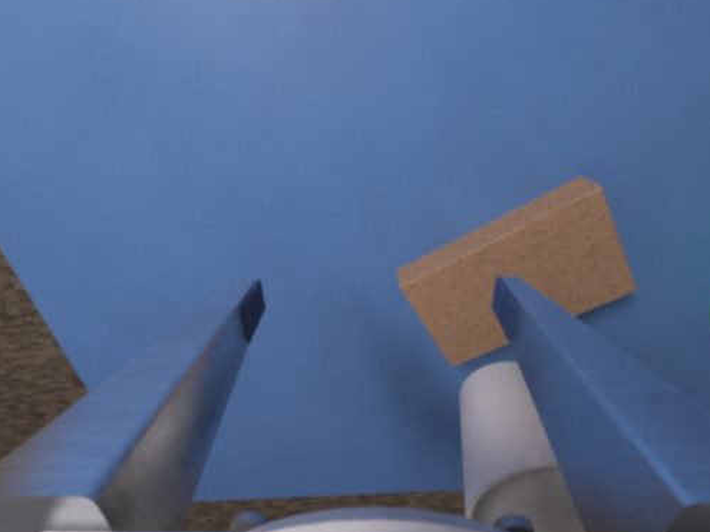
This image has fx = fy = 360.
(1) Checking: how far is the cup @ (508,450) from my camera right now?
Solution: 0.189 metres
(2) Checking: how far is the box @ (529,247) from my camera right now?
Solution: 0.187 metres
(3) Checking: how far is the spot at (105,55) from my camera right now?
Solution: 0.176 metres
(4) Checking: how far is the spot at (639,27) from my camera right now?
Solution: 0.158 metres
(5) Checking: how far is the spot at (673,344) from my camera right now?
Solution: 0.237 metres
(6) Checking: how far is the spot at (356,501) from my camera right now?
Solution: 1.496 metres
